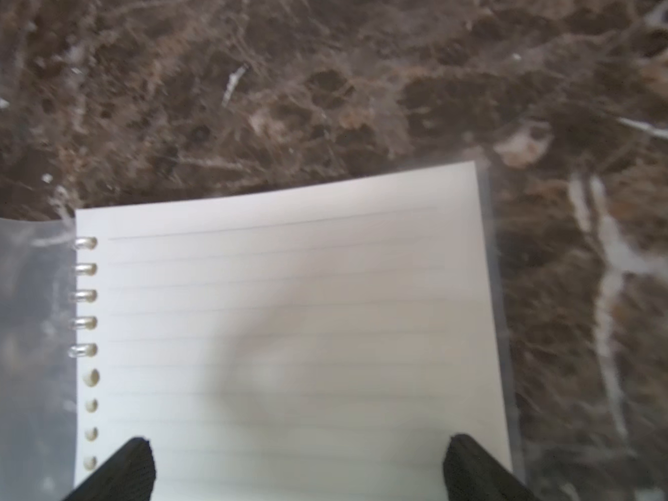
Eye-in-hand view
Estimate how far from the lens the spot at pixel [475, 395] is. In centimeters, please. about 10.7 cm
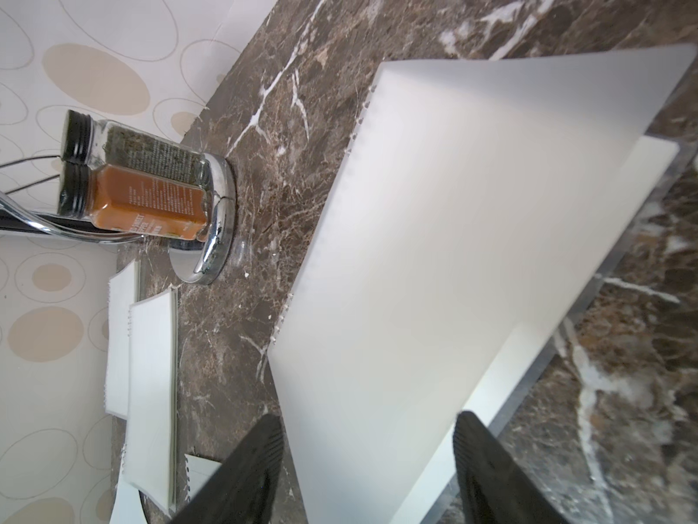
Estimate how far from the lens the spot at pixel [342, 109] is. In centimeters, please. about 22.0 cm
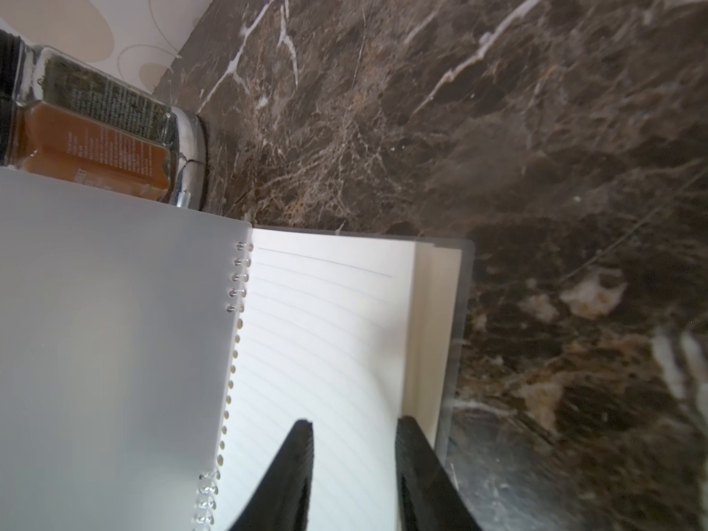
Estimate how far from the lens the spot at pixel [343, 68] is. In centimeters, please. about 16.9 cm
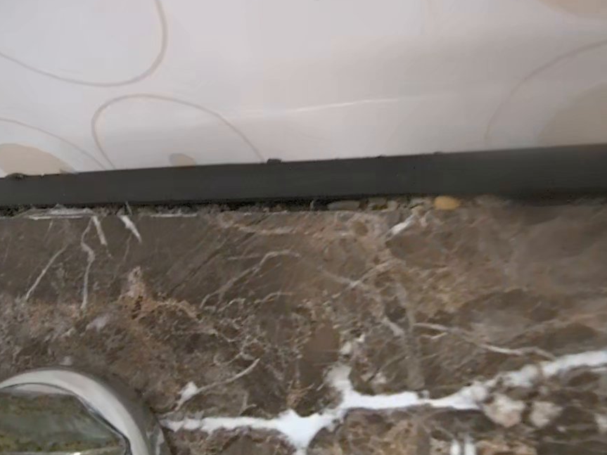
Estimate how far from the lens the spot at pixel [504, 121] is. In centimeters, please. about 21.7 cm
